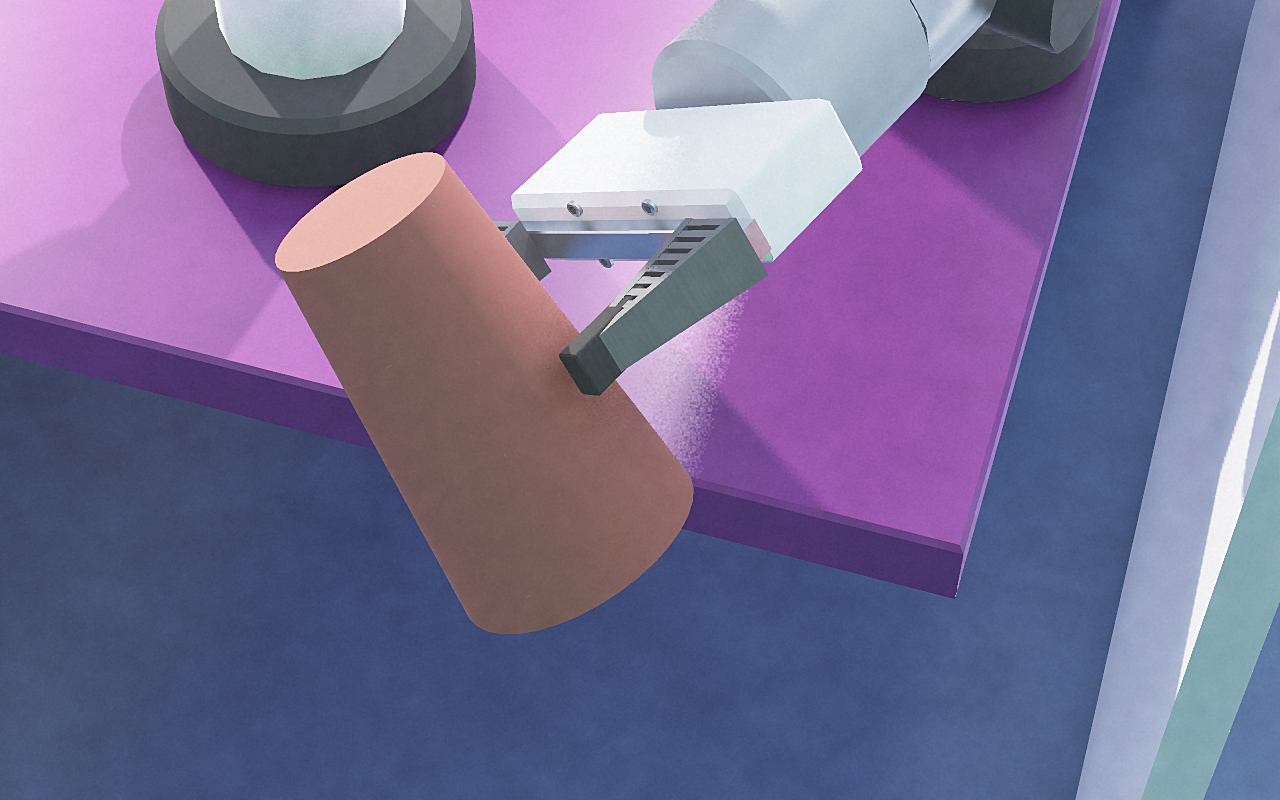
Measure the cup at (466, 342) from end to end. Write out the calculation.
Physical size: about 12.8 cm
Opposite edges: (372, 170), (607, 598)
Size in pixels = sqrt((607 - 372)^2 + (598 - 170)^2) = 488 px
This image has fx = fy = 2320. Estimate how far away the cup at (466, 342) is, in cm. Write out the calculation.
Distance from the camera = focal length * physical size / size in pixels = 2320 * 12.8 / 488 = 60.9 cm
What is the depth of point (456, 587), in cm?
62.8
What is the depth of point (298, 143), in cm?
84.2
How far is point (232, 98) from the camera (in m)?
0.844
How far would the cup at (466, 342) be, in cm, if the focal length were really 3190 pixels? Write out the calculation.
Distance from the camera = focal length * physical size / size in pixels = 3190 * 12.8 / 488 = 83.7 cm
